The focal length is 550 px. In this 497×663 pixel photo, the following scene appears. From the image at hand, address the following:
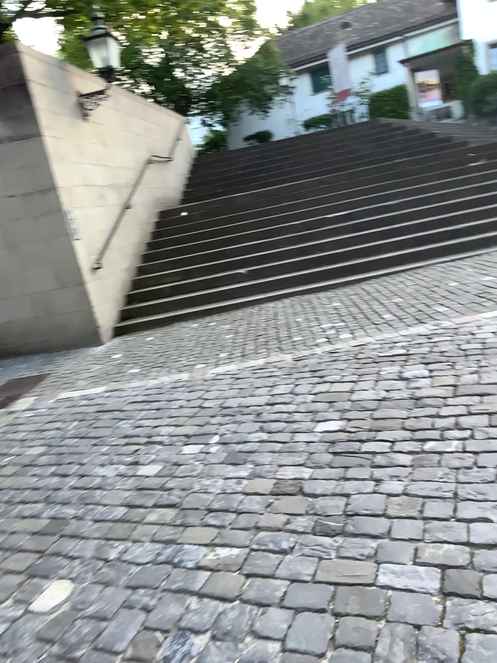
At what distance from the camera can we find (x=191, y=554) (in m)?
2.21

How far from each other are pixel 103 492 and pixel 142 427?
33.1 inches

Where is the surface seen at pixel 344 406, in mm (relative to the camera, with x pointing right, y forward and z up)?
(578, 3287, -490)

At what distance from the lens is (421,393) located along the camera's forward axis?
10.5 feet

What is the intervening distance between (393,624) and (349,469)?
0.94m

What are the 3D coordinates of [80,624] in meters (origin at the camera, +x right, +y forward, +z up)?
(-0.59, 1.95, -1.06)

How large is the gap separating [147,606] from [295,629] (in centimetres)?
57

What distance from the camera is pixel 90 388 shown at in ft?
16.3

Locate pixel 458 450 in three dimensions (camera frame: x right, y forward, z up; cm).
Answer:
(96, 250, -57)

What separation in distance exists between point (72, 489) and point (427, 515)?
1883 mm

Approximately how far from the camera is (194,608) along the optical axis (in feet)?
6.26

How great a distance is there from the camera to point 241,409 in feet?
12.1

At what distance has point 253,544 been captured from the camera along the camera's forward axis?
219cm

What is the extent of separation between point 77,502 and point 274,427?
1154 mm

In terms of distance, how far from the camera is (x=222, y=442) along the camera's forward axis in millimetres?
3203

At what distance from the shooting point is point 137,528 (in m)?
2.49

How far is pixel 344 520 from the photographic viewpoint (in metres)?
2.19

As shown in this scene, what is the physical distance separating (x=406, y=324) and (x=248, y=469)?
2427mm
